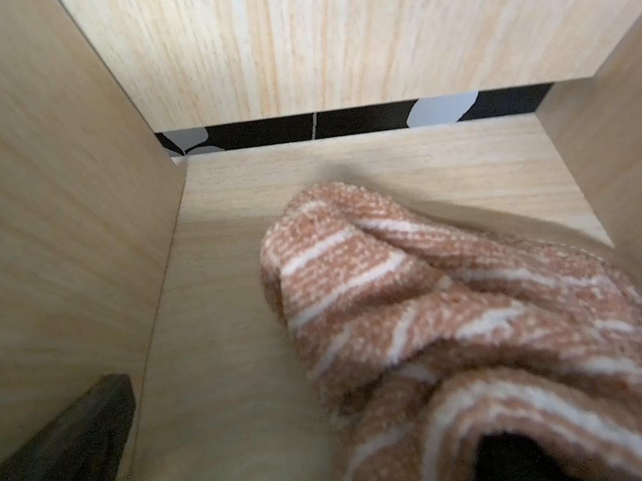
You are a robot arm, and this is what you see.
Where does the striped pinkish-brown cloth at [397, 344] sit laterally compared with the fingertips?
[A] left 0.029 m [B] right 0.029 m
B
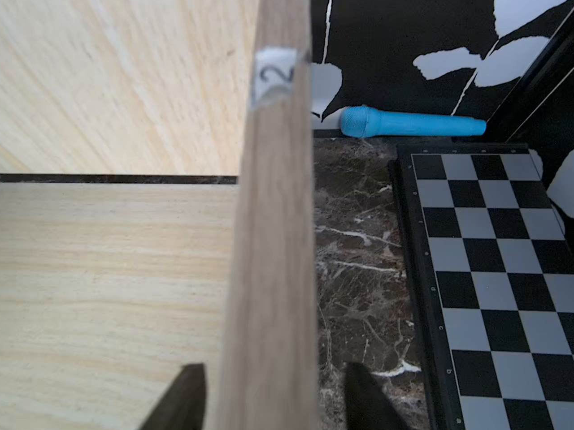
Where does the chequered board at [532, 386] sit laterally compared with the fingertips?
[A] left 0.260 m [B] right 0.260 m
B
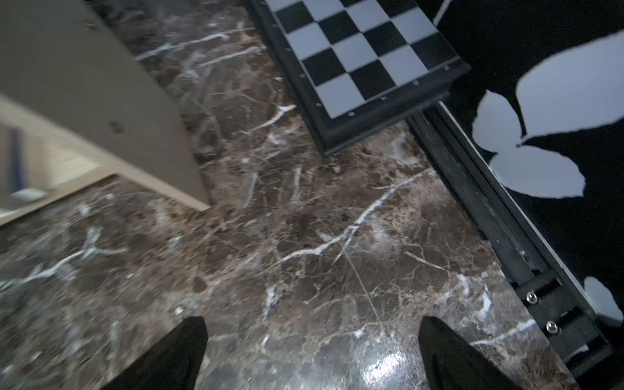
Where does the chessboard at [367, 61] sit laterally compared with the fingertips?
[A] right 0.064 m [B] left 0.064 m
A
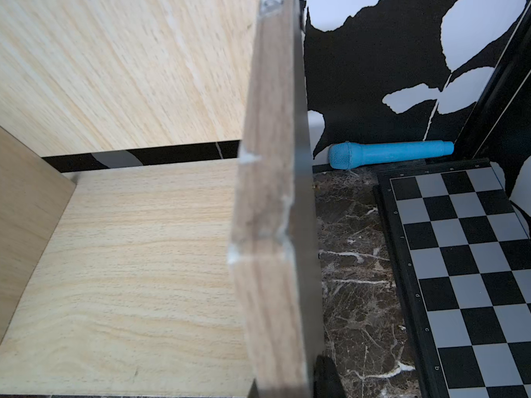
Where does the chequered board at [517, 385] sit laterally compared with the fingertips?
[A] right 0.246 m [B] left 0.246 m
A
